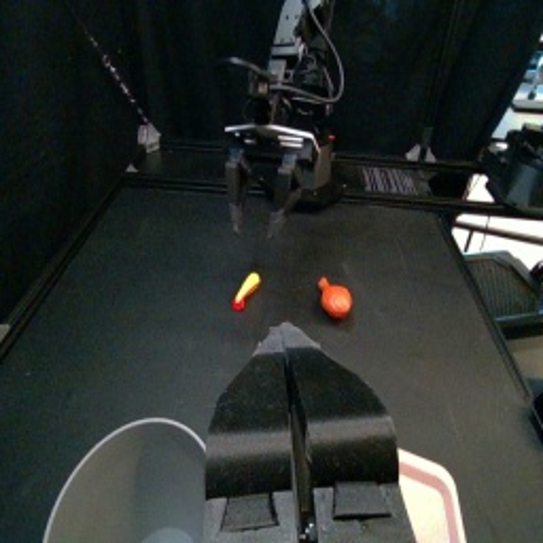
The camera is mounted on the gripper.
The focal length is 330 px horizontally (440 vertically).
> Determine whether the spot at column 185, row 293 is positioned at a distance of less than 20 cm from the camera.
no
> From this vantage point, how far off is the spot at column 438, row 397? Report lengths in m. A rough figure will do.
approx. 0.46 m
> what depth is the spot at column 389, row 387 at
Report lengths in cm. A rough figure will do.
approx. 47 cm
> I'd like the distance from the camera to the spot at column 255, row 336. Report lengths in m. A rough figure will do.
approx. 0.53 m
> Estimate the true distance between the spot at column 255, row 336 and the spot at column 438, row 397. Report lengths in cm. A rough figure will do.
approx. 27 cm
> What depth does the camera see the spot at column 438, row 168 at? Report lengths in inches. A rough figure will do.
approx. 36 in
